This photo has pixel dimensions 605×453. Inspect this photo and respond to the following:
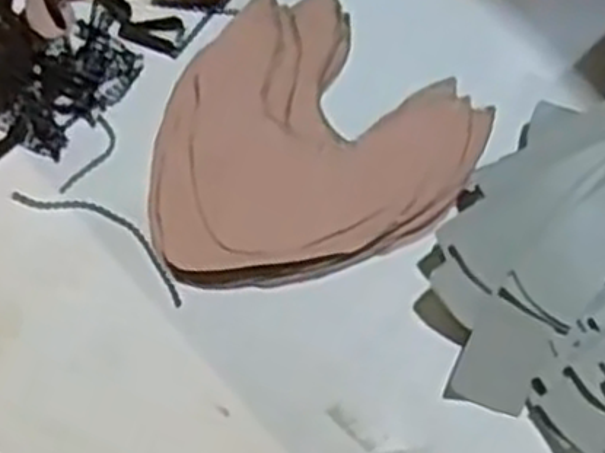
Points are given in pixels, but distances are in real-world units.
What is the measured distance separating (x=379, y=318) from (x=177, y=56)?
22.9 centimetres

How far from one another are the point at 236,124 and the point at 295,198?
65 mm

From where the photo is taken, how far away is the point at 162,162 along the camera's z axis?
0.695 meters

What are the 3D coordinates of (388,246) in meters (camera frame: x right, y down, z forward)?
(0.055, 0.013, 0.674)

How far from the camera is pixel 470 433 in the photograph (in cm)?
64.4

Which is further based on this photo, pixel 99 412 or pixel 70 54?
pixel 70 54

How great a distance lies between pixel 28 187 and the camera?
69.0 centimetres

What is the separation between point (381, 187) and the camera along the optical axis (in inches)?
27.07

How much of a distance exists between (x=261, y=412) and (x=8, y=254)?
194mm

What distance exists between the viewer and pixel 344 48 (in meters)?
0.726

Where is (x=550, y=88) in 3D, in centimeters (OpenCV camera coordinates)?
(16.8, -9.3, 72.3)

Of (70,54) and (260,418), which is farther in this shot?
(70,54)

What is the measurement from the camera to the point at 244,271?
665mm

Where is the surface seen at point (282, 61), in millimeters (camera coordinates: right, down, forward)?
(-14, -110, 715)

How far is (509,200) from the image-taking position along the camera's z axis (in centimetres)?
65.0

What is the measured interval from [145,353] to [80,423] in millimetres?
58

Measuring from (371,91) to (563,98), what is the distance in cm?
13.0

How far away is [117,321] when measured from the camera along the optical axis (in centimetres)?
65.4

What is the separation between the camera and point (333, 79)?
71.9 cm

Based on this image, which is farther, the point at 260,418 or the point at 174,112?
the point at 174,112

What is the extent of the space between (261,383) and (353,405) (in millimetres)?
59
